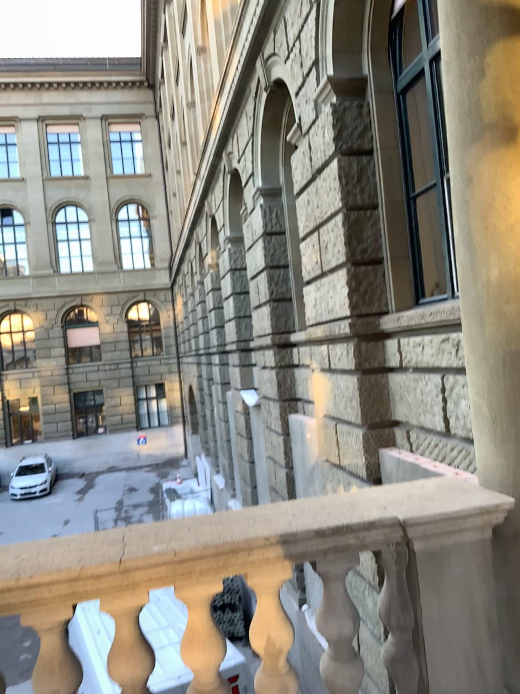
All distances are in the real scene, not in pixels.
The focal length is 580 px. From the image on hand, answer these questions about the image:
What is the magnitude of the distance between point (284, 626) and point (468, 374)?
108 cm

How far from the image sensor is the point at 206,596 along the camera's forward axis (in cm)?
182

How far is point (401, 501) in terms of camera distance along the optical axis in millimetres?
1907

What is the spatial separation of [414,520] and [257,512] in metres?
0.50

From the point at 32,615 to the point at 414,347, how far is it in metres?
3.47

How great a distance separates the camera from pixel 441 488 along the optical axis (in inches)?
78.7

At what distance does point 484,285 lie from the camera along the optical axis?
200cm

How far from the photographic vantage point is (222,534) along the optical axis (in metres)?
1.77

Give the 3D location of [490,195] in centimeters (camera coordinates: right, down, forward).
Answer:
(79, -49, 197)

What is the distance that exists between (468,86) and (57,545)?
2.05 m

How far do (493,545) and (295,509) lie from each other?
29.2 inches

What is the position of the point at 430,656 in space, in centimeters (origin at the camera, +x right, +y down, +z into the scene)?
(56, 103, 188)

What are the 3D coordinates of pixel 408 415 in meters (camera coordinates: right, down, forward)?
(1.21, 0.61, 4.64)

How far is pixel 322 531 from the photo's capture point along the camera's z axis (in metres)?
1.80

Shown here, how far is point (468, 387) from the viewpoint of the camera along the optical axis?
212cm

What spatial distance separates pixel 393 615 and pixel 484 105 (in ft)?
5.81

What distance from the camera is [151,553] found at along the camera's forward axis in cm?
172

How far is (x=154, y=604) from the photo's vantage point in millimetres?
1786
